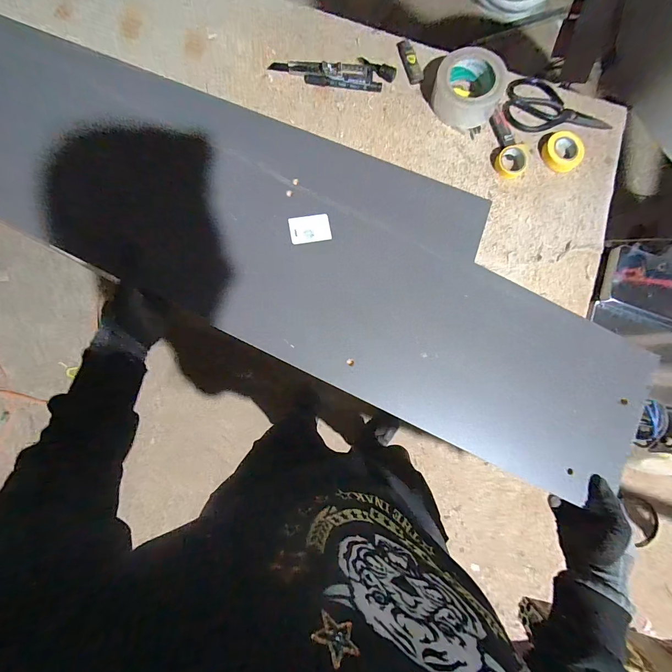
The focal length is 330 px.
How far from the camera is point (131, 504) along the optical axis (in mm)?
1349

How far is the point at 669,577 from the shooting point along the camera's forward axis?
5.356 ft

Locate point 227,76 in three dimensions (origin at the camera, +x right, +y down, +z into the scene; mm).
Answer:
(-186, -446, 569)

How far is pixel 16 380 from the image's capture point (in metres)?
1.433

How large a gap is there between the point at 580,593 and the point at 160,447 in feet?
4.763

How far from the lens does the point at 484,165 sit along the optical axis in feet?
1.902

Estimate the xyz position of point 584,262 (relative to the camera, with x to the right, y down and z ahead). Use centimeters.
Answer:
(43.0, -12.7, 57.2)

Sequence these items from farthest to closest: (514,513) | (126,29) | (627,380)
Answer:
1. (514,513)
2. (126,29)
3. (627,380)

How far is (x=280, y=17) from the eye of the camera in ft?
1.905

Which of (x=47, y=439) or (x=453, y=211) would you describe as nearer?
(x=47, y=439)

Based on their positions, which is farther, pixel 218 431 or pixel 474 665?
pixel 218 431

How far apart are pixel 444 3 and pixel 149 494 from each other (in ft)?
8.520

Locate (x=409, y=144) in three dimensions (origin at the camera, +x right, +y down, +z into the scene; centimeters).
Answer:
(12.8, -33.1, 57.2)

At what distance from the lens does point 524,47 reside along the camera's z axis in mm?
1668

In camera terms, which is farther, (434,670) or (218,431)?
(218,431)

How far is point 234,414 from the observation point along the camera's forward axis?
148.3 cm

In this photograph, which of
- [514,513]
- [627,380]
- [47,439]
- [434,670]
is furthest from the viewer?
[514,513]

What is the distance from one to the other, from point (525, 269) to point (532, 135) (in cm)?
24.5

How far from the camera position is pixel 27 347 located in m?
1.465

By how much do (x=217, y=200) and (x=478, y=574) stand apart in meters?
1.785

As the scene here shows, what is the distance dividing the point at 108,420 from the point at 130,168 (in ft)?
1.212

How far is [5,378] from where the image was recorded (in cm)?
141.5

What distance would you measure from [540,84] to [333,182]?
0.440m
